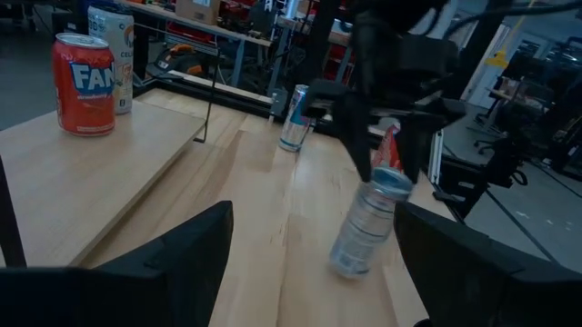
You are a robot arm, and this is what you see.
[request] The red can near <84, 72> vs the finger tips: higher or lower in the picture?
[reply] higher
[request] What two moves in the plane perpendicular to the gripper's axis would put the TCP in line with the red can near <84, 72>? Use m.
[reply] left: 0.265 m; up: 0.042 m
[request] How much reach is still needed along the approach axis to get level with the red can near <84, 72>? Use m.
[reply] about 0.274 m
